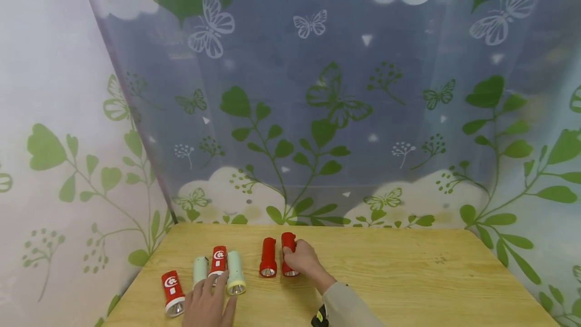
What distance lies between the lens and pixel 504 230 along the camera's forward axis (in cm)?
61.6

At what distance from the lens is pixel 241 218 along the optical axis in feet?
2.535

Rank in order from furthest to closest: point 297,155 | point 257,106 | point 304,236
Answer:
point 304,236 > point 297,155 > point 257,106

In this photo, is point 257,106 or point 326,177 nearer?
point 257,106

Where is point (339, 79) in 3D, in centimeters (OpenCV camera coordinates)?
(11.1, -21.5, 52.3)

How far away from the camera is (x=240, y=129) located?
60.9 cm

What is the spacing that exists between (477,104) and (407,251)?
1.547 feet

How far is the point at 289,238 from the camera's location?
62.0 cm

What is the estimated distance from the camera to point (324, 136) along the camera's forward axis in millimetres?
597

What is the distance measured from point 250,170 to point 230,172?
66 millimetres

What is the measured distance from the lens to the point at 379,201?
0.698m

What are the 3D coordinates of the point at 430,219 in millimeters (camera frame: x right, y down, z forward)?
(442, 196, 723)

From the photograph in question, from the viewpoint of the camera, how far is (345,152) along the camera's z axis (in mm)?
616

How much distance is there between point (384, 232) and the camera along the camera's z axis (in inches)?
29.17

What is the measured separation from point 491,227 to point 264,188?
0.669 m

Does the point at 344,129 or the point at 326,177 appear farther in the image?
the point at 326,177

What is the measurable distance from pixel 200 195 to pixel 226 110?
33.1 cm

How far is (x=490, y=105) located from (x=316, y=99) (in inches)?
16.55

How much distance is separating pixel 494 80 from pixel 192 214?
3.052 ft

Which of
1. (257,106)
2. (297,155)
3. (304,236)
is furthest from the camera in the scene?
(304,236)

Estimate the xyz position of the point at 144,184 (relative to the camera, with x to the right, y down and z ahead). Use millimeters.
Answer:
(-402, 63, 628)

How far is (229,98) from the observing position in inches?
22.28

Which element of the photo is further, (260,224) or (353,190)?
(260,224)
